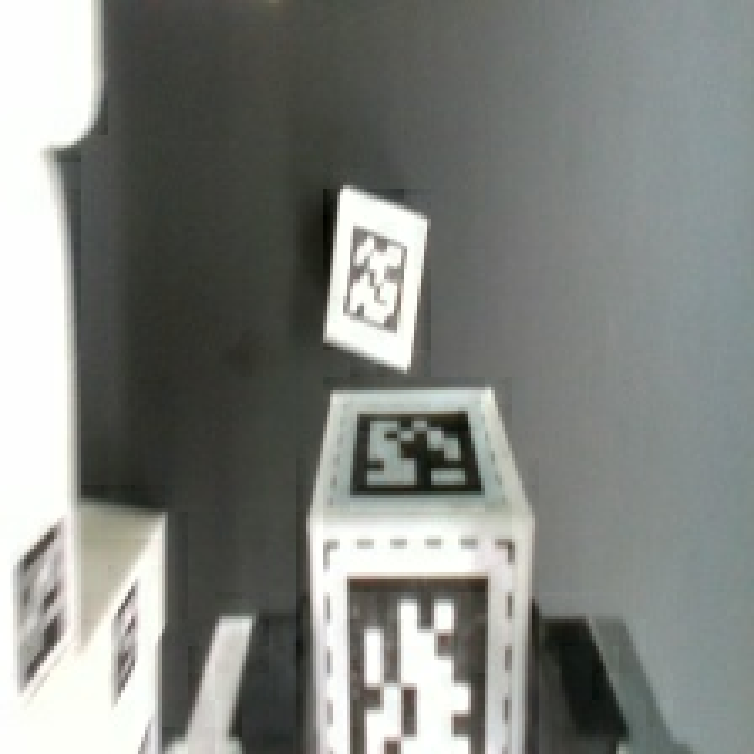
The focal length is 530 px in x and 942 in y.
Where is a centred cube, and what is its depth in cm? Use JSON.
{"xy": [378, 257], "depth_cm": 18.7}
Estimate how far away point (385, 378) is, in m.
0.22
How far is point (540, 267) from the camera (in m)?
0.22
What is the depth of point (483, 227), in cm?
21.6
